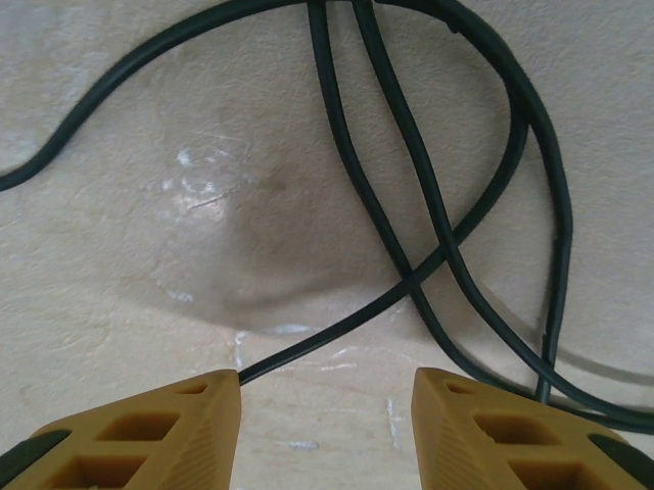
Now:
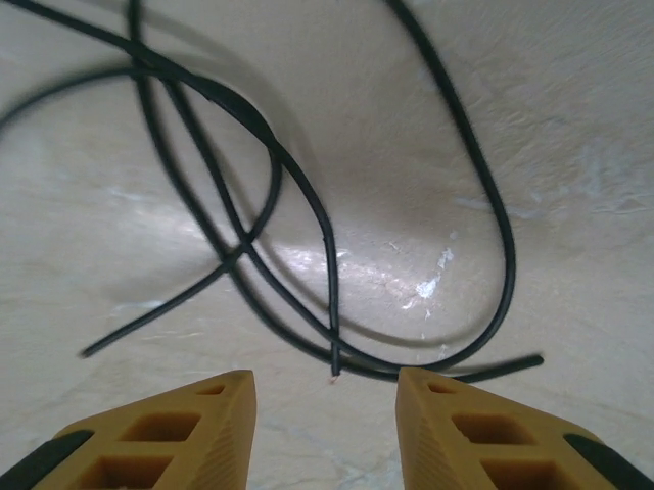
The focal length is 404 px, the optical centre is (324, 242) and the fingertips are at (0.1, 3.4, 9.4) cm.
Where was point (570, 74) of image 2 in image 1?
out of view
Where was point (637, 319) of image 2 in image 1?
out of view
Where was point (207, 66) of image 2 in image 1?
out of view
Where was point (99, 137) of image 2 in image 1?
[239, 100]
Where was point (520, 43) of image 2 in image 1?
out of view
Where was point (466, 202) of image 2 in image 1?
out of view
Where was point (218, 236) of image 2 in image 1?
[401, 245]
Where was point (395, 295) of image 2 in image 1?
[640, 317]
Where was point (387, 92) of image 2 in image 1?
out of view
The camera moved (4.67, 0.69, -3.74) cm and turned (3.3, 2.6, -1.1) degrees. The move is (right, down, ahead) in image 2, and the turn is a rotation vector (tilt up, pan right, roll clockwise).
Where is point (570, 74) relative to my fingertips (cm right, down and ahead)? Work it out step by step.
In image 1: out of view, so can't triangulate
Estimated depth ≈ 10.4 cm
Right of the camera = (x - centre x) * depth / focal length = (570 - 324) * 10.4 / 404 = 6.3 cm
Down from the camera = (y - centre y) * depth / focal length = (74 - 242) * 10.4 / 404 = -4.3 cm
From the fingertips = (right, down, depth) - fingertips = (6.3, -4.3, 10.4) - (0.1, 3.4, 9.4) = (6.2, -7.7, 1.0) cm
Between the fingers? no
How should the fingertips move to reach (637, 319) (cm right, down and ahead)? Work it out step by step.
In image 1: out of view, so can't triangulate
Estimated depth ≈ 13.2 cm
Right of the camera = (x - centre x) * depth / focal length = (637 - 324) * 13.2 / 404 = 10.2 cm
Down from the camera = (y - centre y) * depth / focal length = (319 - 242) * 13.2 / 404 = 2.5 cm
From the fingertips = (right, down, depth) - fingertips = (10.2, 2.5, 13.2) - (0.1, 3.4, 9.4) = (10.1, -0.9, 3.8) cm
Between the fingers? no
